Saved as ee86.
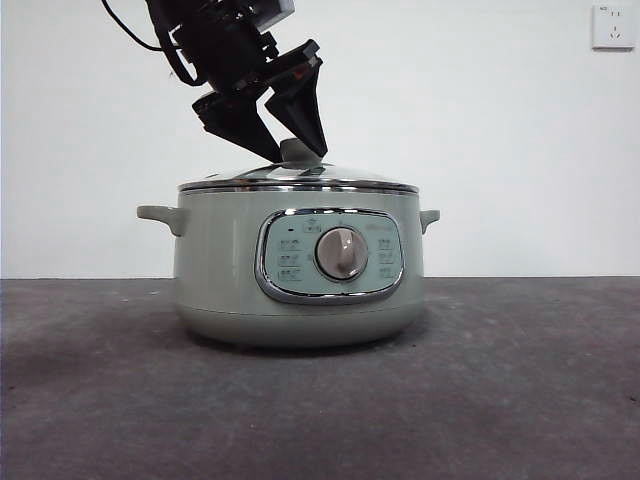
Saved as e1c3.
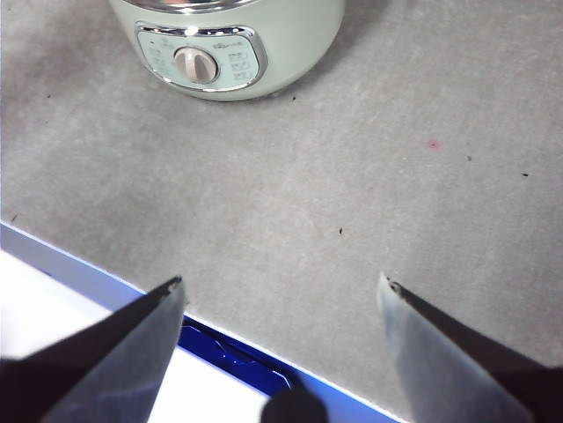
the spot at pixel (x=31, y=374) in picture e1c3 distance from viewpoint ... 61 millimeters
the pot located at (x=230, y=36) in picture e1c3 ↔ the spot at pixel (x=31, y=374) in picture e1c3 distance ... 329 millimeters
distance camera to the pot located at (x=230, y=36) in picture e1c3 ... 341 millimeters
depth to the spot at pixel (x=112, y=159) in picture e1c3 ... 438 millimeters
